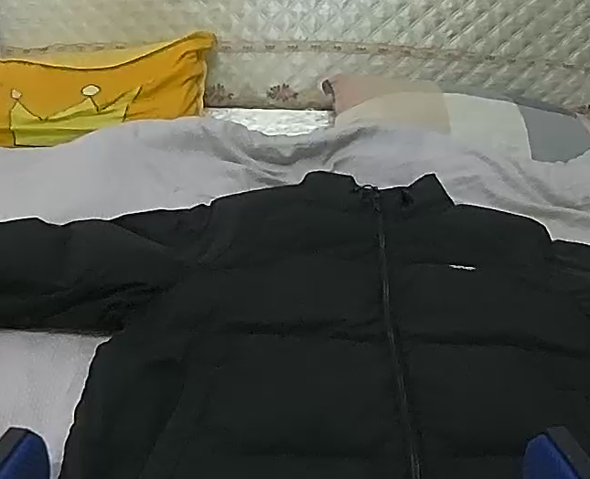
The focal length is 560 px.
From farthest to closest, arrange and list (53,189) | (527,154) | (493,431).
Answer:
1. (527,154)
2. (53,189)
3. (493,431)

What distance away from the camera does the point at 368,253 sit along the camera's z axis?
0.615m

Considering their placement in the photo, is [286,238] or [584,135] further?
[584,135]

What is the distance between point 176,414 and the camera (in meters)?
0.385

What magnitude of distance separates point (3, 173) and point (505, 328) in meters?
0.800

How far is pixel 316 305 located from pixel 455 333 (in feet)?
0.429

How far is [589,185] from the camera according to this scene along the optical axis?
862 millimetres

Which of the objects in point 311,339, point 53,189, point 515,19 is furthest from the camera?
point 515,19

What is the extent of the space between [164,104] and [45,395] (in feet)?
2.413

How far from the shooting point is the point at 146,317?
507mm

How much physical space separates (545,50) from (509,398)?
1.047 m

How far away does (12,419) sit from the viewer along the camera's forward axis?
0.443m

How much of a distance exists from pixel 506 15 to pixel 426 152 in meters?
0.529

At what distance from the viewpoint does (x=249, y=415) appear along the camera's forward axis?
383 mm

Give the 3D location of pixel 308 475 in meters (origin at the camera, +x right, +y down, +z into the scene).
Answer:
(0.009, 0.150, 0.337)

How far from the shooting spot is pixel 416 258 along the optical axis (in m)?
0.615

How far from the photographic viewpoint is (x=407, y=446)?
0.352 metres

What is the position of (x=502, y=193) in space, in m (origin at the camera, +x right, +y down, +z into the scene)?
(0.323, -0.074, 0.839)

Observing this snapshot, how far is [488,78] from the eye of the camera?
4.038 feet

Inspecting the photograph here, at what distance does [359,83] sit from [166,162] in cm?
50.2

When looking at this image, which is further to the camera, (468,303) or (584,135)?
(584,135)

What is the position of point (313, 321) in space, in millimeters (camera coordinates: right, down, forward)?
(16, 73, 502)

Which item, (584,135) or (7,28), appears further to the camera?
(7,28)
